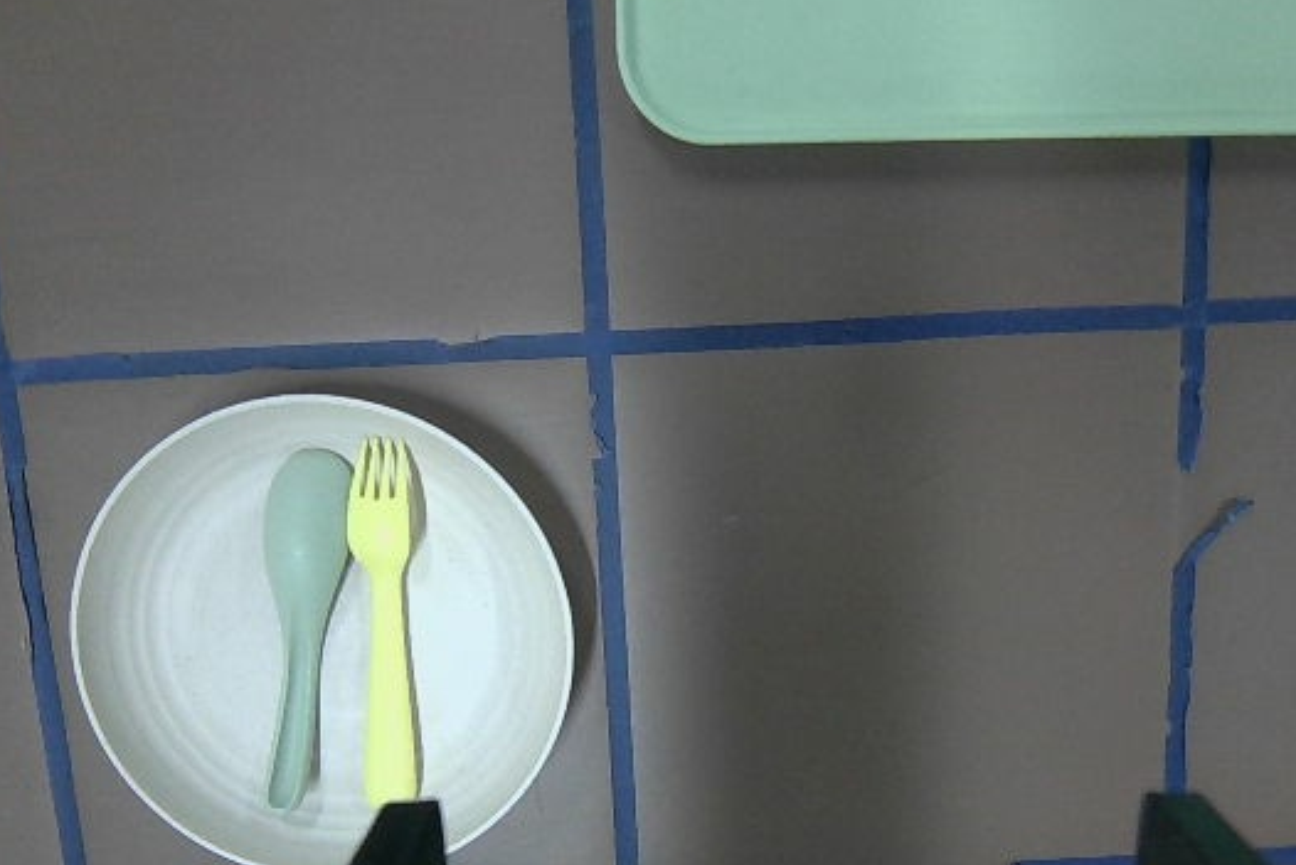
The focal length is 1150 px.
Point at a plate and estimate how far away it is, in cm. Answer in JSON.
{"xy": [173, 607], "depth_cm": 47.9}
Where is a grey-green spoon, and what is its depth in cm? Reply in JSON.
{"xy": [304, 516], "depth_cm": 46.3}
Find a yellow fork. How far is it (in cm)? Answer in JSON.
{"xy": [380, 521], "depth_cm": 46.1}
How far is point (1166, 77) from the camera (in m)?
0.446
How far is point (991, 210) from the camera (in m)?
0.456
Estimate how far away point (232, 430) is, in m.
0.455
